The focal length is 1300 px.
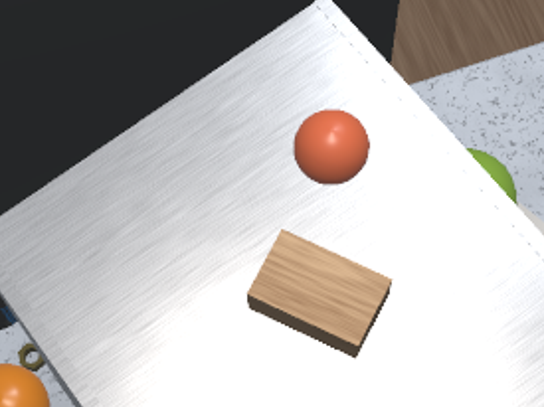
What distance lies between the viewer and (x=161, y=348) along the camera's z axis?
2.200 ft

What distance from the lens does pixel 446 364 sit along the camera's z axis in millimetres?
665

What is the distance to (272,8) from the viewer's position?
1.490m

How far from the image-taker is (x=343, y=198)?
27.62 inches

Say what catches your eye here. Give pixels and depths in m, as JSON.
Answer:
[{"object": "block", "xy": [319, 293], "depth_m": 0.656}, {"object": "ball", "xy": [331, 147], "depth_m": 0.672}]
